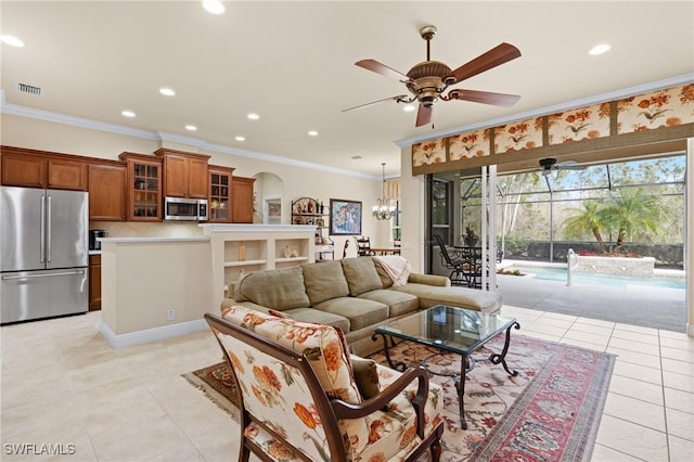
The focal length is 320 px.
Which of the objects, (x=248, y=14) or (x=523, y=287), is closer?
(x=248, y=14)

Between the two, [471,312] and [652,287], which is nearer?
[471,312]

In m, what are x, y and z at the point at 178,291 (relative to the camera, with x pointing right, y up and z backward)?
(-2.01, -0.72, -3.80)

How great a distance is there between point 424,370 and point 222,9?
9.19 ft

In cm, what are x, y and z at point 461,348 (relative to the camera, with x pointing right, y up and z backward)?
(80, -82, -223)

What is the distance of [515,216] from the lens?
37.0 ft

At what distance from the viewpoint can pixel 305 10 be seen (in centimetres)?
242

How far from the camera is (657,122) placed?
143 inches

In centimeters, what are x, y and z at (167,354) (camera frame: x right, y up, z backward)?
(-184, -126, -327)

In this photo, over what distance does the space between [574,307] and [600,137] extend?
2.78m

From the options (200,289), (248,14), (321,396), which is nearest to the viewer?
(321,396)

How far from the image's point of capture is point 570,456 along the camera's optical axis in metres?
1.81

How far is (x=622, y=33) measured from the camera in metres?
2.65

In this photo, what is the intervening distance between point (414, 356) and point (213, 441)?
1.99m

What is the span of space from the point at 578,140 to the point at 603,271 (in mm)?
6762

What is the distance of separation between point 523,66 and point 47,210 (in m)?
6.15

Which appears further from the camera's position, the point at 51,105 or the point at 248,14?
the point at 51,105

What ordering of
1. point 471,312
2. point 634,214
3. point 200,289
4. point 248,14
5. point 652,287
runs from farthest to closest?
1. point 634,214
2. point 652,287
3. point 200,289
4. point 471,312
5. point 248,14

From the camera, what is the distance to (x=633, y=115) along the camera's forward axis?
3764 millimetres

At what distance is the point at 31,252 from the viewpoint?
4.26 metres

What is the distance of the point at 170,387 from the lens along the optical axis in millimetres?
2586

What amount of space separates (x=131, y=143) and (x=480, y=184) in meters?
5.85

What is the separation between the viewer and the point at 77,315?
15.1ft
